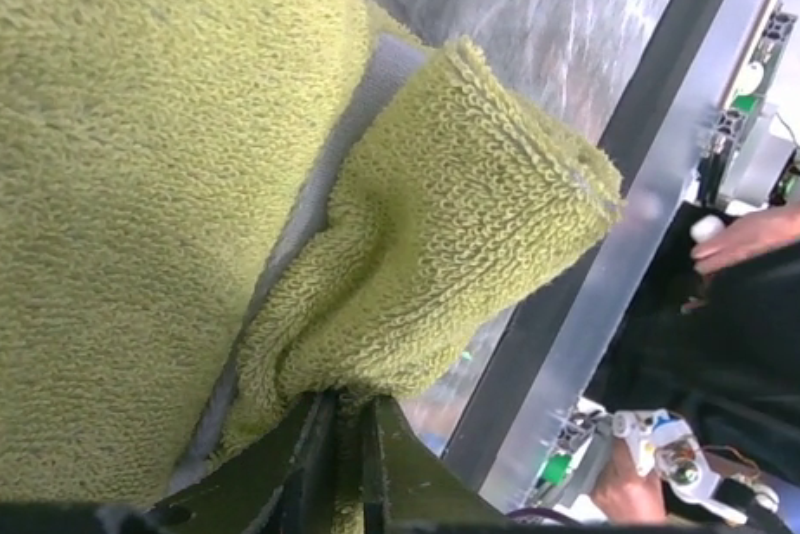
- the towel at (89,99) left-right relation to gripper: Left
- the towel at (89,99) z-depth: 7.9 cm
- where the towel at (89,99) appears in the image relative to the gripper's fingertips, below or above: Above
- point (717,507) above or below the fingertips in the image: Below
